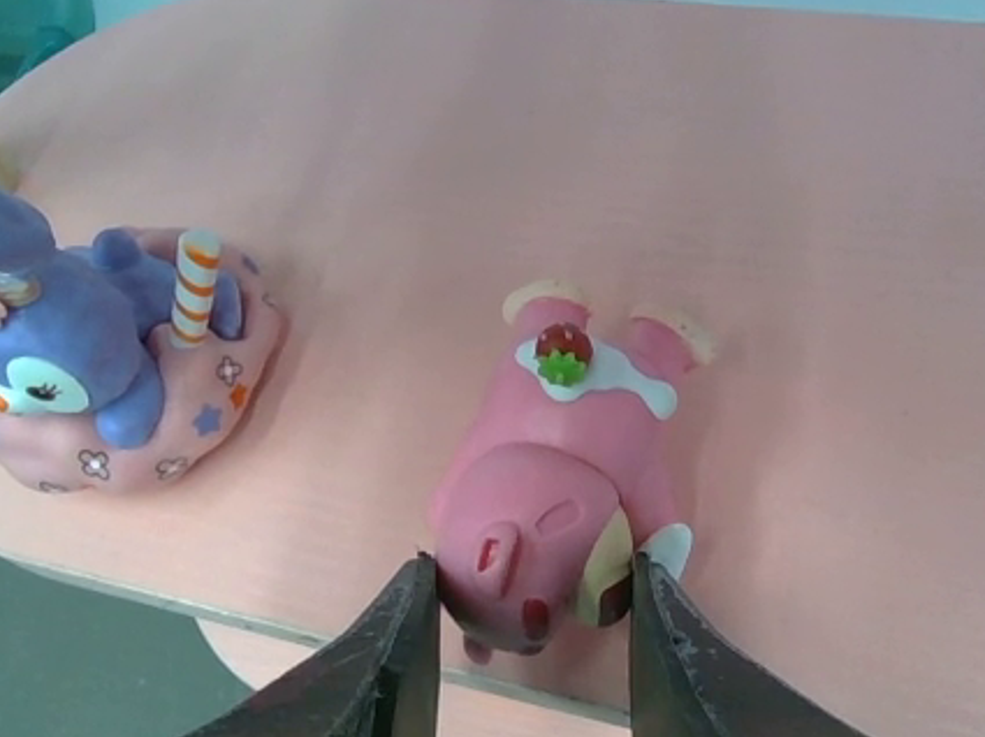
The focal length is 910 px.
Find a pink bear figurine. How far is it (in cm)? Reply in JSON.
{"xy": [552, 494], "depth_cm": 14.1}
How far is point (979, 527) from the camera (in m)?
0.16
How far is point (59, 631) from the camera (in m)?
0.39
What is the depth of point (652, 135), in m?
0.21
